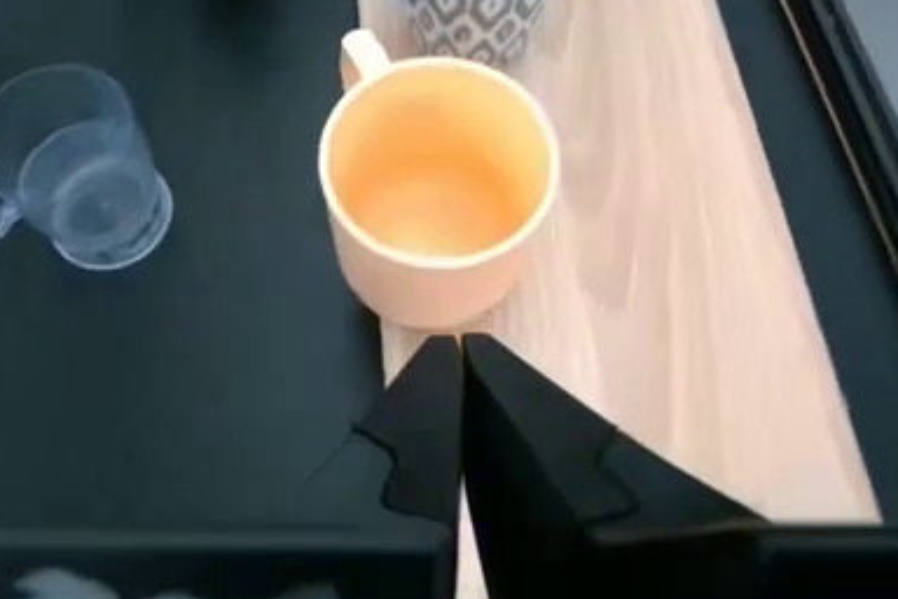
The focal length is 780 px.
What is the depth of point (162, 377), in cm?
36.0
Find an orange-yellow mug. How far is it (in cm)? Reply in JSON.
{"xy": [438, 153], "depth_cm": 32.8}
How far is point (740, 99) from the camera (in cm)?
38.6
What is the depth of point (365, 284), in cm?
29.0
